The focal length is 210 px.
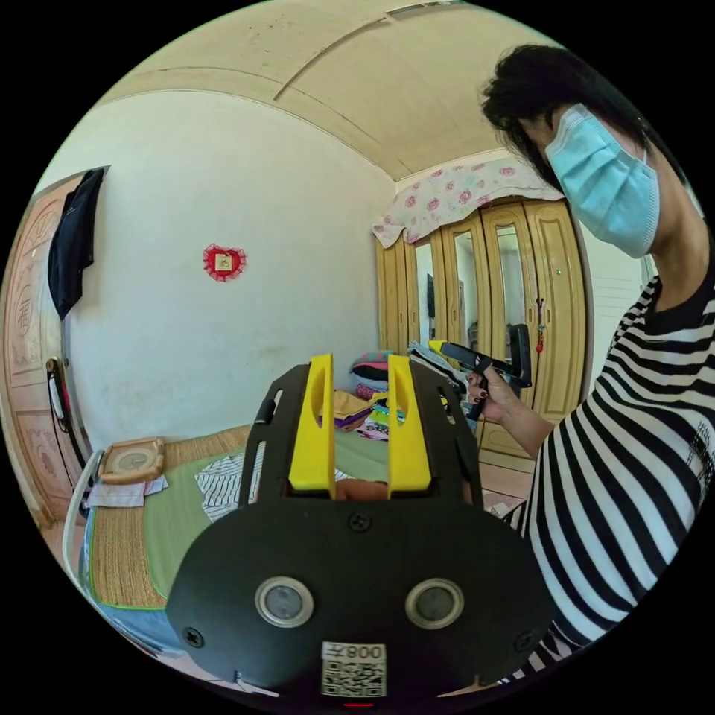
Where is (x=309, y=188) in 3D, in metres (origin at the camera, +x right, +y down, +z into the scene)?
(-0.583, -2.043, 1.899)

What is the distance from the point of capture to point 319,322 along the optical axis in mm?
2283

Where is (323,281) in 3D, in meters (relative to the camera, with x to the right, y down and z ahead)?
(-0.406, -0.931, 2.253)

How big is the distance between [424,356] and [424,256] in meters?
1.320

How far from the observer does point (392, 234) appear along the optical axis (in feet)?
8.142

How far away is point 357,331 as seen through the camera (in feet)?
9.037

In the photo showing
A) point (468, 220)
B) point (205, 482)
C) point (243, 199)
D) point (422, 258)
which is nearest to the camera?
point (205, 482)

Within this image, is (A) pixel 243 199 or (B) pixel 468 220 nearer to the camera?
(A) pixel 243 199

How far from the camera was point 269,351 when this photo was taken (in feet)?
6.139

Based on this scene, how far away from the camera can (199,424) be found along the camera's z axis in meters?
1.408

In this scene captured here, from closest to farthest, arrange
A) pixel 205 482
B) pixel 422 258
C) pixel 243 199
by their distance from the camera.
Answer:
pixel 205 482 < pixel 243 199 < pixel 422 258

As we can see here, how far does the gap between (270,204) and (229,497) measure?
242.9 centimetres

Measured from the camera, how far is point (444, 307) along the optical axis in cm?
231.9

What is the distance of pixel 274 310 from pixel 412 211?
2.120 m

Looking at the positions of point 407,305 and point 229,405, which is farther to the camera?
point 407,305

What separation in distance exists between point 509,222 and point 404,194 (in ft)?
4.730

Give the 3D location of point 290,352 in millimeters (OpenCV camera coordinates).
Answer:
(-692, -115, 2047)

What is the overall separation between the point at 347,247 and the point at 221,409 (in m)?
2.337

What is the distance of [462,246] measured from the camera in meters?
2.041

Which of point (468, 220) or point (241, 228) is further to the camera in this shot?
point (468, 220)

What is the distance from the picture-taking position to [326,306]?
233.3 cm

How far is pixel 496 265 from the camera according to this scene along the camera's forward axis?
1.832 metres

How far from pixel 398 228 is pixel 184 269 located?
2471mm
